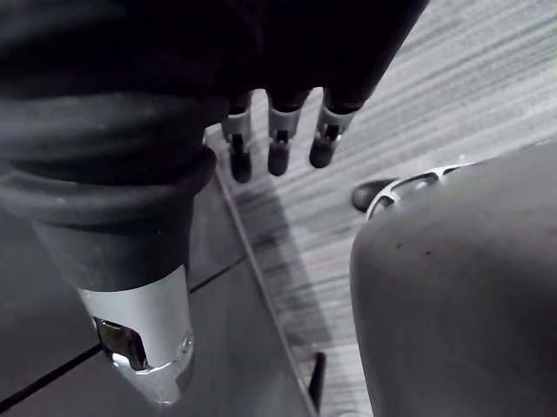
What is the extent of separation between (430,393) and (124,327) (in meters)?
0.099

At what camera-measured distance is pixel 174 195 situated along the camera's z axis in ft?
0.195

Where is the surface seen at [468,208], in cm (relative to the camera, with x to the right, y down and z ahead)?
(9.3, -0.5, 12.3)

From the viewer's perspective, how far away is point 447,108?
0.468 m

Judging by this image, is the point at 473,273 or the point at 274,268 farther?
the point at 274,268

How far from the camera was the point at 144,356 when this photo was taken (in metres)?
0.072

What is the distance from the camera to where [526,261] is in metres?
0.088

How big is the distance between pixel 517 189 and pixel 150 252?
5.94 inches

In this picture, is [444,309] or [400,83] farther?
[400,83]

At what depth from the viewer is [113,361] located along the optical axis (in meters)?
0.071

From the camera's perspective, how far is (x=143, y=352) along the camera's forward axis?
0.234 feet

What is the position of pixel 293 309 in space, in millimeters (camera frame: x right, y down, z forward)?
(55, 223, 641)

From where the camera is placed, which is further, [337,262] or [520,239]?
[337,262]

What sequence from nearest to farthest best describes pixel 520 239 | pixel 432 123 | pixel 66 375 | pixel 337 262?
pixel 520 239 < pixel 66 375 < pixel 432 123 < pixel 337 262

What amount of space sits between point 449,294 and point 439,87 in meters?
0.508

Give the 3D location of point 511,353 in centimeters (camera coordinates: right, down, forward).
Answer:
(7.2, 4.1, 7.8)

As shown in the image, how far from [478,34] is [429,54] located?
0.076 m

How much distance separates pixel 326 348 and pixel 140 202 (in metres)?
0.669

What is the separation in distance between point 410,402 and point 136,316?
0.315 ft

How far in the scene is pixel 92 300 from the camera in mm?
64

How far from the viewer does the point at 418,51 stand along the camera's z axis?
470 millimetres

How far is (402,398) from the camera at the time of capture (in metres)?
0.095

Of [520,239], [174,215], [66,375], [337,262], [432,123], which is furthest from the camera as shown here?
[337,262]
